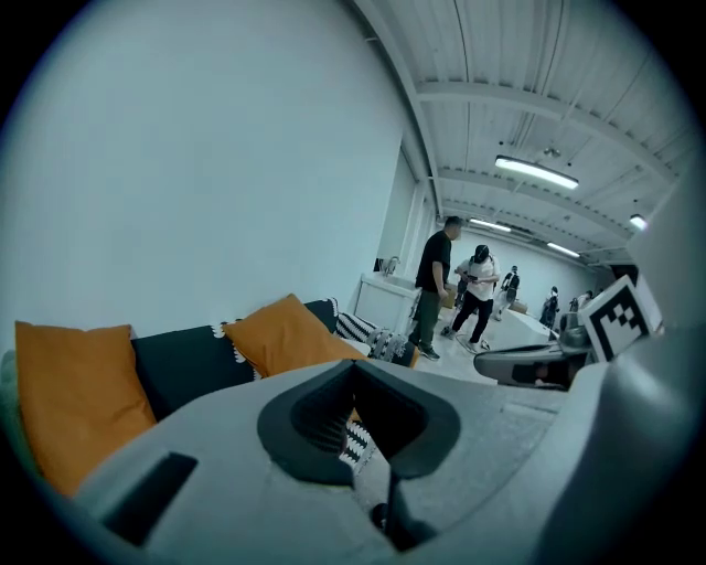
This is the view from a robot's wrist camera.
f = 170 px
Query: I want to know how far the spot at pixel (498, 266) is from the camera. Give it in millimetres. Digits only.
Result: 1960
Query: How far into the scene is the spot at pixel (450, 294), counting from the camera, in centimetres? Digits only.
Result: 400.4
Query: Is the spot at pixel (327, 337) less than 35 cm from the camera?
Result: No.
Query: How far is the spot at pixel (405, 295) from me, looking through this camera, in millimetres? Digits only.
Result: 1379
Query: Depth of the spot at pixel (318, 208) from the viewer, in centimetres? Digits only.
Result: 86.7
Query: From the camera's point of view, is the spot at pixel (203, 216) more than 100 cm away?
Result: No.
